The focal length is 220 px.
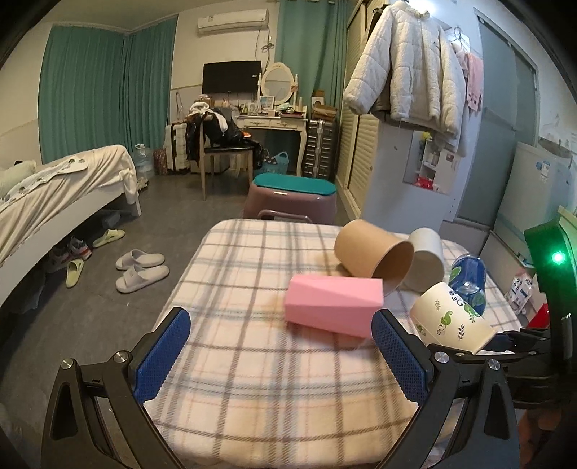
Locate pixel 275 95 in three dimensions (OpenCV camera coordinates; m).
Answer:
(-0.055, -1.739, 2.116)

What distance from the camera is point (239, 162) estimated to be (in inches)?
98.09

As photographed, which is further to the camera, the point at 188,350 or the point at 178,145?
the point at 178,145

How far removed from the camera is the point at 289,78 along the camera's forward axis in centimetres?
199.1

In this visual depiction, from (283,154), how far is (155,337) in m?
2.162

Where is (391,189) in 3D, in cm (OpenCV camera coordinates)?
(65.3, -33.9, 115.8)

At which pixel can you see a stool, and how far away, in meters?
[292,194], 0.734 meters

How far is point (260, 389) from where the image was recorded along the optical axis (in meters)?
0.169

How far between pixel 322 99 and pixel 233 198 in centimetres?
152.8

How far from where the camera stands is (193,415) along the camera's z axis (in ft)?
0.453

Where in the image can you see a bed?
[54, 194]

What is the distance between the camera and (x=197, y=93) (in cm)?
219.1

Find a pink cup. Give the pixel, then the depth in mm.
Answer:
[333,305], 200 mm

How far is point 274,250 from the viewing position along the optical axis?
0.353 meters

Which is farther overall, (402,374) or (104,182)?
(104,182)

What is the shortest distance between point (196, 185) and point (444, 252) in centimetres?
219.6

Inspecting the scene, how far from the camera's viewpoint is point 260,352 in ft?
0.667

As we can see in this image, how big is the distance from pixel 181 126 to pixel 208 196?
105.8 cm

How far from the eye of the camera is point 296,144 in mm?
2256

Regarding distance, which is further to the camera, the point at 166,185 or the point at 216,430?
the point at 166,185
